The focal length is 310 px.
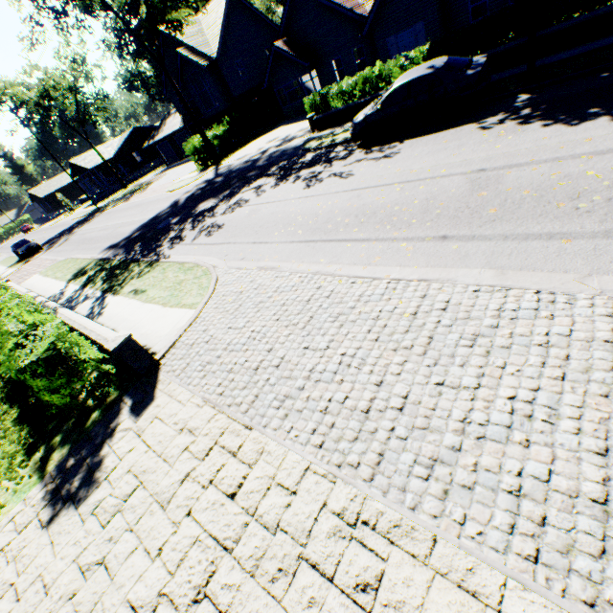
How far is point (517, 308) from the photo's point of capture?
3973 millimetres

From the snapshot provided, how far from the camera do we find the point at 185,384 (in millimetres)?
5711

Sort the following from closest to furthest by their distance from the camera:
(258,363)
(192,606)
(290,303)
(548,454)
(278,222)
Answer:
(548,454) < (192,606) < (258,363) < (290,303) < (278,222)

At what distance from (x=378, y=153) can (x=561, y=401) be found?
1018 centimetres

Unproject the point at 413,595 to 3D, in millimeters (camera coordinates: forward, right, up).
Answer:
(2488, 867, -2344)

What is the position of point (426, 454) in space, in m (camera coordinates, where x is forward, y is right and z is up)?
(3.18, 1.25, -1.54)

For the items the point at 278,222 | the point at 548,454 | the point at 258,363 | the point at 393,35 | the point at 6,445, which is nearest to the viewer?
the point at 548,454

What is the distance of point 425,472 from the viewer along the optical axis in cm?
307

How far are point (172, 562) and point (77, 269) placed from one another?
60.0ft

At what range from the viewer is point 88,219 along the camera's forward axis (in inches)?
1419

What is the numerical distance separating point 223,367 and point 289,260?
10.6 feet

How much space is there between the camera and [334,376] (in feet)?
14.3

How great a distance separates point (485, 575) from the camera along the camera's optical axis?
7.90ft

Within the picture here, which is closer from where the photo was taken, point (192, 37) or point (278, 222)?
point (278, 222)

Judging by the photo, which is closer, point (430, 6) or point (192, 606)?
point (192, 606)

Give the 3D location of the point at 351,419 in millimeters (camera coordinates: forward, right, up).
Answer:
(3816, 555, -1401)

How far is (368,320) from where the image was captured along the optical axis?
4.89 metres

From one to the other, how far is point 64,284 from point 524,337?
19.0 metres

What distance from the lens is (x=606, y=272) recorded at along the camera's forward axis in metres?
3.86

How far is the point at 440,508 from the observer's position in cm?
282

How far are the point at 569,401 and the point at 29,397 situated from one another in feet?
35.8

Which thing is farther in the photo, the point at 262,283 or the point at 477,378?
the point at 262,283

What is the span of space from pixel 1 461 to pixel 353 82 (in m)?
19.4
